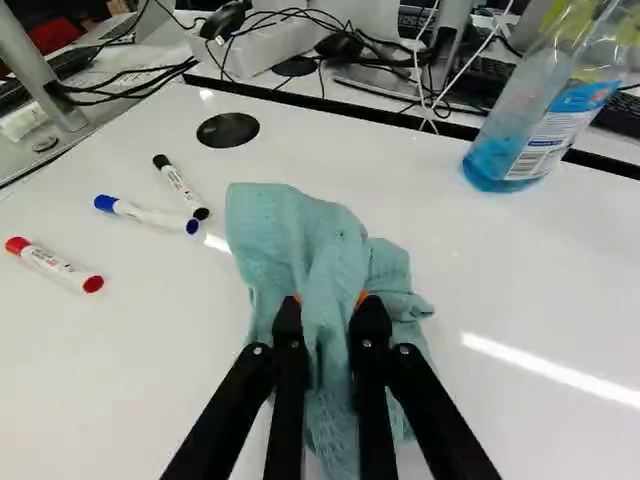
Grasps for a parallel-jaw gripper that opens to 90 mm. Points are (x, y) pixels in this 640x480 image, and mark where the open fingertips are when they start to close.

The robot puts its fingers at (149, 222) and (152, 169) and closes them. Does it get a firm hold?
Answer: No

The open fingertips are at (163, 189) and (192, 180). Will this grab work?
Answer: Yes

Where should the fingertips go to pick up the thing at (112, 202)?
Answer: [[125, 224], [187, 172]]

